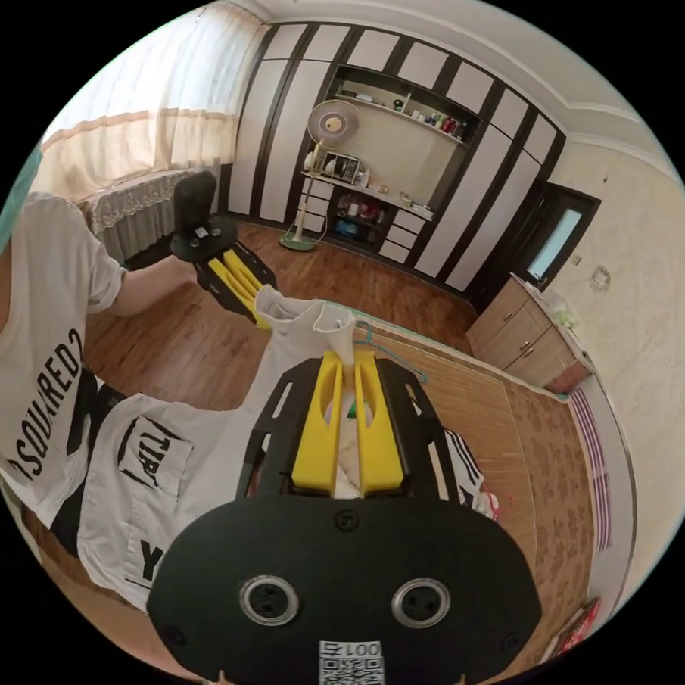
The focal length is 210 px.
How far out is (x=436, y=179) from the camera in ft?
7.312

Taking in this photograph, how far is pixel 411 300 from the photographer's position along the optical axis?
8.161ft

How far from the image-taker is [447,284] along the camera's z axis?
2934mm

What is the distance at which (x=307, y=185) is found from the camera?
7.735 feet

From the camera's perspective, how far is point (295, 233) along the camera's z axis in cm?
273.8

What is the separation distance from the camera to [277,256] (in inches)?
92.29

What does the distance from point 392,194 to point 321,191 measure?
96.6 cm

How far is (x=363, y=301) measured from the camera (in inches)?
86.01

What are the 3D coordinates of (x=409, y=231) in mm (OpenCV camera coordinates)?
(893, -1500, 2572)

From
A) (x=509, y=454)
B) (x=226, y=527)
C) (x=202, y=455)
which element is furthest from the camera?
(x=509, y=454)

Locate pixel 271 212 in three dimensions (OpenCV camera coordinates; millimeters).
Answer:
(-1023, -1887, 2676)

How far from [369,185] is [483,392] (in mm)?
2849

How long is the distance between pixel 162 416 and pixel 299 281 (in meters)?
1.891

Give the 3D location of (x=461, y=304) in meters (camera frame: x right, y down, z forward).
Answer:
(1.772, -0.587, 2.880)

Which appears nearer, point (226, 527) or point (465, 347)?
point (226, 527)

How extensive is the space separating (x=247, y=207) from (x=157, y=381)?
8.982ft

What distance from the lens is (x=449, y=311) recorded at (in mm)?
2631

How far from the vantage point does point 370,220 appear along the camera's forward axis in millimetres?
2725

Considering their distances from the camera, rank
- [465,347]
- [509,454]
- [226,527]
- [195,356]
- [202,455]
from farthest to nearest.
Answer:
[465,347] > [195,356] > [509,454] > [202,455] > [226,527]

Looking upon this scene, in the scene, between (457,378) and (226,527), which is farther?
(457,378)

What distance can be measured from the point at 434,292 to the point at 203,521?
3.224m

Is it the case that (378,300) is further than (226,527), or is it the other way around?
(378,300)

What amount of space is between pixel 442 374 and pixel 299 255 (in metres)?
2.217
